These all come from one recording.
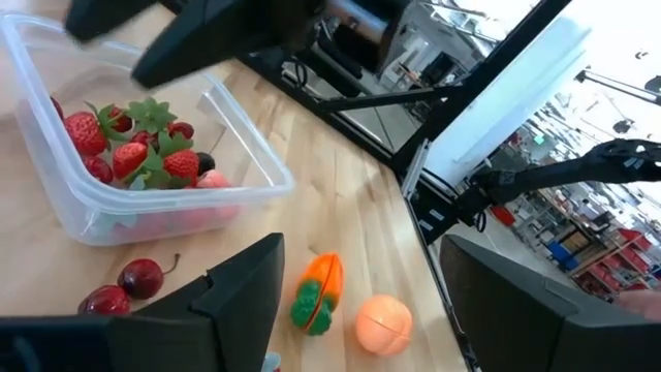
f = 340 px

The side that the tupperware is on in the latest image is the left.
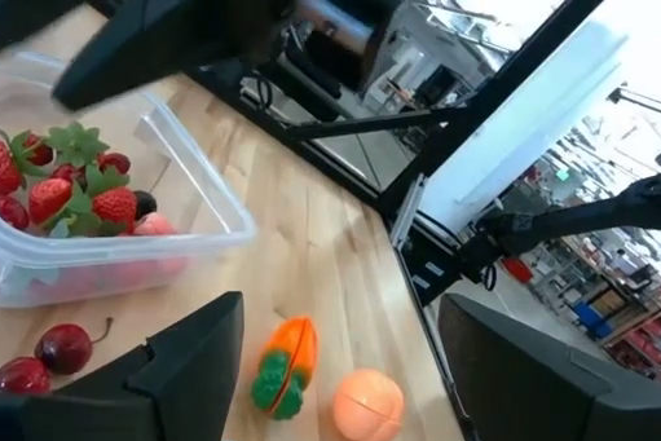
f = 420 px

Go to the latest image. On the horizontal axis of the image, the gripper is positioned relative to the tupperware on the right.
